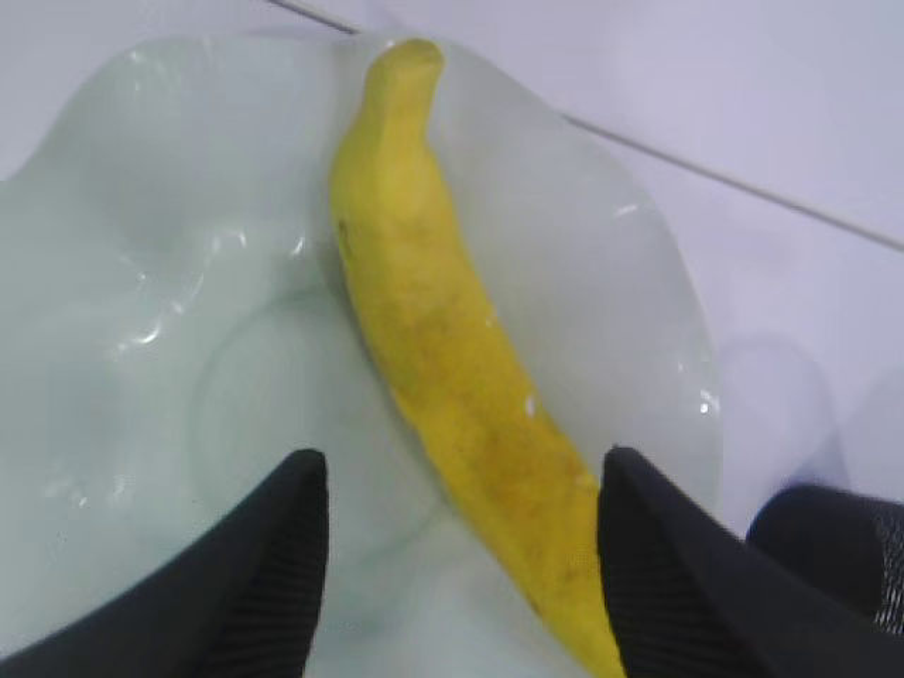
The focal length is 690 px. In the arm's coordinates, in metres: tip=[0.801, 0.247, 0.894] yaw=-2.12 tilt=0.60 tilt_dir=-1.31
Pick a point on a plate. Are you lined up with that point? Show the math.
Plate: pixel (180, 342)
Where the gripper would land if lowered vertically: (317, 434)
Offset right in the image ~ -0.040 m
Offset up in the image ~ 0.027 m
Image right, in the arm's axes = (cos(yaw), sin(yaw)) = (cos(-2.12), sin(-2.12)) = (-0.522, -0.853)
Image up, in the arm's axes = (-sin(yaw), cos(yaw)) = (0.853, -0.522)
Move = offset right * image right + offset up * image up = -0.040 * (-0.522, -0.853) + 0.027 * (0.853, -0.522) = (0.044, 0.020) m
Goal = tip + move = (0.801, 0.247) + (0.044, 0.020) = (0.845, 0.267) m
Distance to move = sqrt(0.044**2 + 0.020**2) = 0.048 m
Lined up (within 0.02 m)? 0.048 >= 0.02, so no
